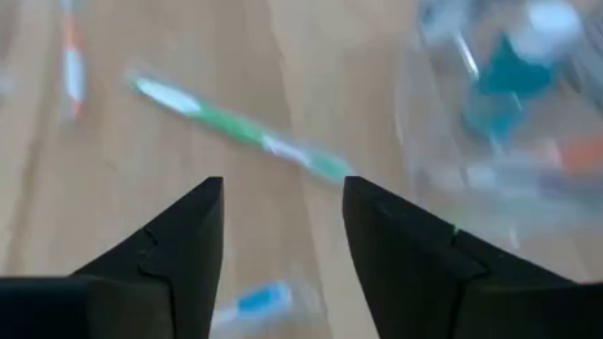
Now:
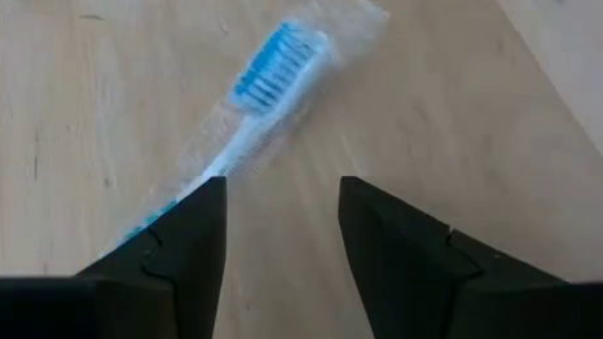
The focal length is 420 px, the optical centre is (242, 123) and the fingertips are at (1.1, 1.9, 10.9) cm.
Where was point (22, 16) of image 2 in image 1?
[60, 151]
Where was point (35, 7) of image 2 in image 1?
[73, 144]
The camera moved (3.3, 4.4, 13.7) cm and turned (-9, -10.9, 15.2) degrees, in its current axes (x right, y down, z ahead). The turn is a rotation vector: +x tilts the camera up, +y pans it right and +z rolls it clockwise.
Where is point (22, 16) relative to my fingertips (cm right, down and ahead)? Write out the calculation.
In image 1: (60, 151)
Lens distortion: small
Without the rotation = (60, 151) rotated by (9, 10.9, -15.2) degrees = (153, 119)
Parallax in x = 153 − 22 = 131 px
Pixels from centre = 153 − 242 = -89 px
Depth = (focal length × move right − pixels from centre × move ahead) / parallax = (420 × 3.3 − (-89) × 13.7) / 131 = (1386 − (-1219.3)) / 131 = 2605.3 / 131 = 19.9 cm
Right of the camera ≈ -10.6 cm
Down from the camera ≈ -5.1 cm
From the fingertips = (right, down, depth) − fingertips = (-10.6, -5.1, 19.9) − (1.1, 1.9, 10.9) = (-11.7, -7.0, 9.0) cm
Between the fingers? no
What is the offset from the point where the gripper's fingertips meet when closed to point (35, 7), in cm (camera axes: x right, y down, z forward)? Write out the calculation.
In image 1: (73, 144)
Lens distortion: small
Without the rotation = (73, 144) rotated by (9, 10.9, -15.2) degrees = (162, 110)
Parallax in x = 162 − 35 = 127 px
Pixels from centre = 162 − 242 = -80 px
Depth = (focal length × move right − pixels from centre × move ahead) / parallax = (420 × 3.3 − (-80) × 13.7) / 127 = (1386 − (-1096)) / 127 = 2482 / 127 = 19.5 cm
Right of the camera ≈ -9.8 cm
Down from the camera ≈ -5.5 cm
From the fingertips = (right, down, depth) − fingertips = (-9.8, -5.5, 19.5) − (1.1, 1.9, 10.9) = (-10.9, -7.4, 8.6) cm
Between the fingers? no
